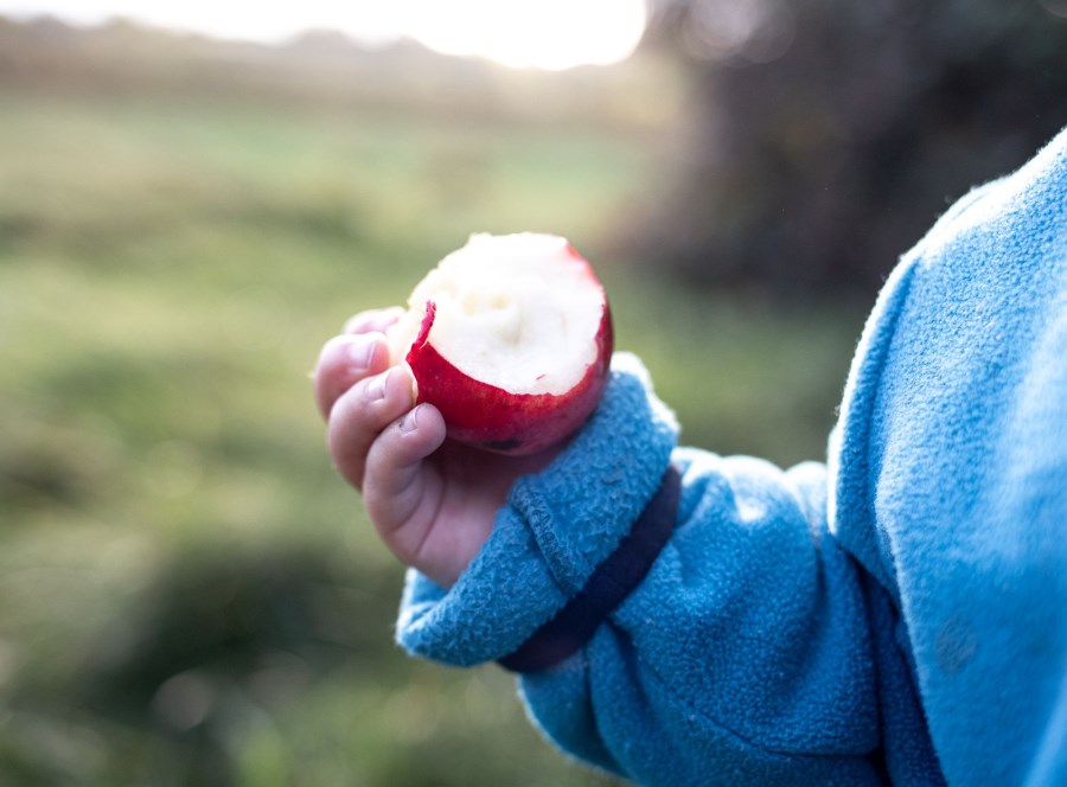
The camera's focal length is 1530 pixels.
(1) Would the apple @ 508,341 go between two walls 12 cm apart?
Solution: yes
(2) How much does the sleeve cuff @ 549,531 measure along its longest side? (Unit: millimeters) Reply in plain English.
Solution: The longest measurement of the sleeve cuff @ 549,531 is around 97 mm.
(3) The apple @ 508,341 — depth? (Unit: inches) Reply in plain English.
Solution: The range from the camera to the apple @ 508,341 is 18 in.
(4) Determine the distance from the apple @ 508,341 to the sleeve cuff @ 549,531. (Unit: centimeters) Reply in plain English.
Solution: Measured in 3D, the distance from the apple @ 508,341 to the sleeve cuff @ 549,531 is 7 cm.
